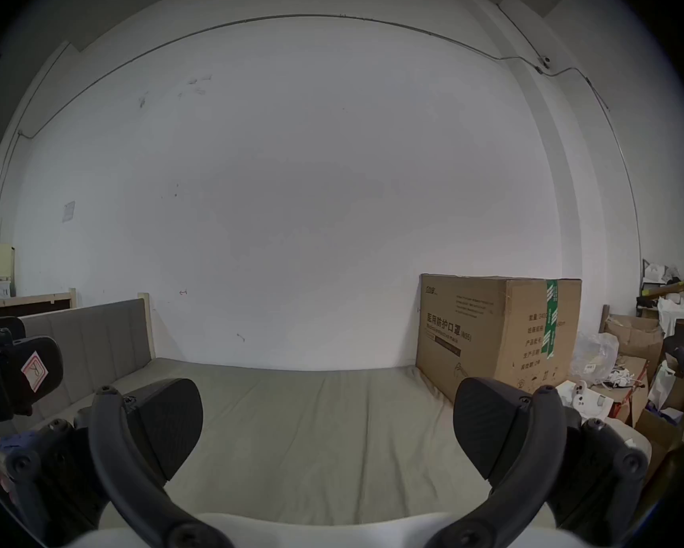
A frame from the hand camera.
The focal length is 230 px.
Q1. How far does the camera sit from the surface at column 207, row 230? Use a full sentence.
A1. From the lens, the surface at column 207, row 230 is about 101.2 centimeters away.

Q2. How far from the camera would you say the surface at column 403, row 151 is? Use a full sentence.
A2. The distance from the camera to the surface at column 403, row 151 is 110.3 centimeters.

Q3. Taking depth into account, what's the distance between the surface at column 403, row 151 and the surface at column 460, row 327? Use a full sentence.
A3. Taking depth into account, the surface at column 403, row 151 and the surface at column 460, row 327 are 93.4 centimeters apart.

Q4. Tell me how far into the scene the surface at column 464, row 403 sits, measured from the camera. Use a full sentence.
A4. Seen from the camera, the surface at column 464, row 403 lies at a depth of 8.2 centimeters.

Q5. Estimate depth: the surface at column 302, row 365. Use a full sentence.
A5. The z-distance from the camera to the surface at column 302, row 365 is 107.5 centimeters.

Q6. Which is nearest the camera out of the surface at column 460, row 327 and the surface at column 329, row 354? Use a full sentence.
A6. Of the two, the surface at column 460, row 327 and the surface at column 329, row 354, the one nearest the camera is the surface at column 460, row 327.

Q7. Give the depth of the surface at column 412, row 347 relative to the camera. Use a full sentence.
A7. As far as I can tell, the surface at column 412, row 347 is 113.5 centimeters from the camera.

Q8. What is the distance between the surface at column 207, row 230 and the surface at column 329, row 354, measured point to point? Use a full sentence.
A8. The 3D distance between the surface at column 207, row 230 and the surface at column 329, row 354 comes to 89.1 centimeters.

